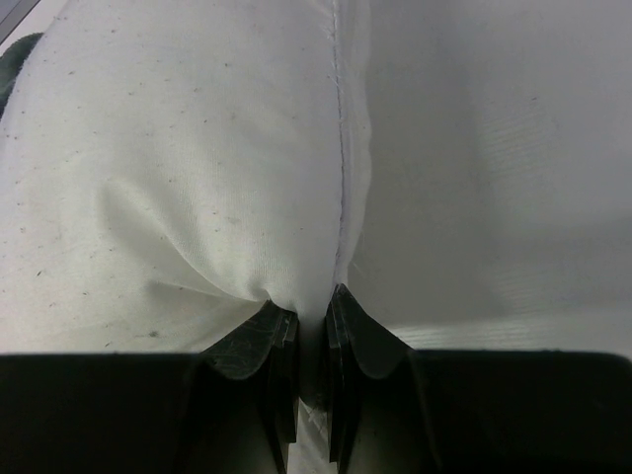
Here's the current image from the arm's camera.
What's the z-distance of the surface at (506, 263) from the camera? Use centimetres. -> 27.3
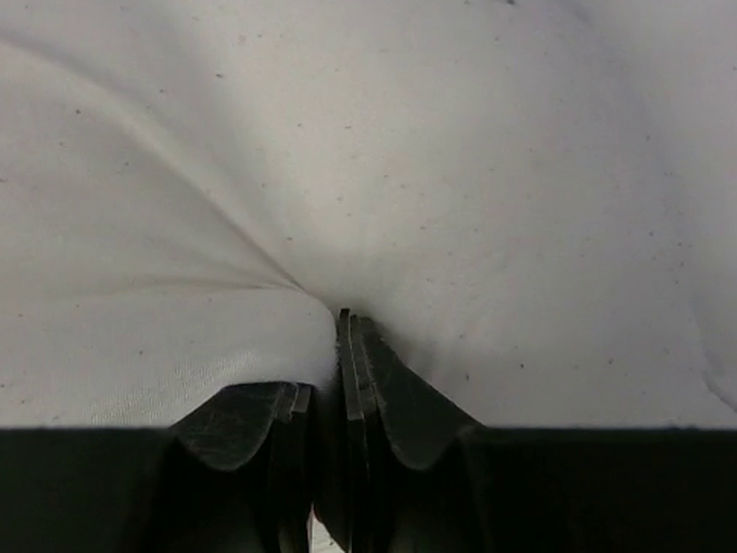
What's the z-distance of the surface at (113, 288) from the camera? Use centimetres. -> 15.3
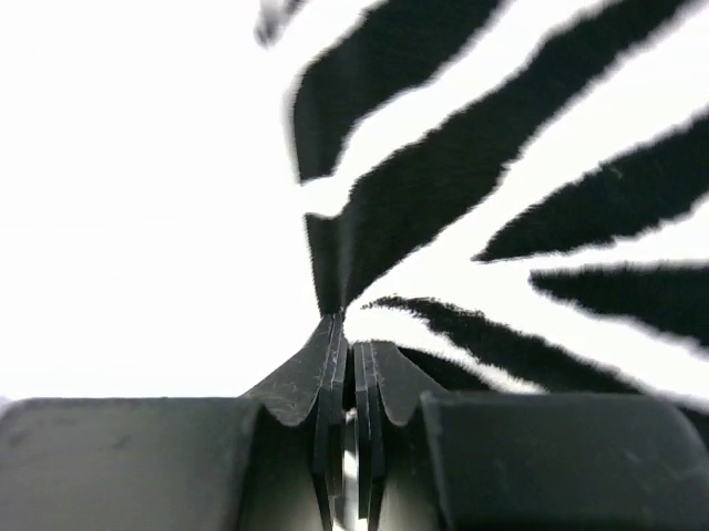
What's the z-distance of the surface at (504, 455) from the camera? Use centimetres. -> 3.0
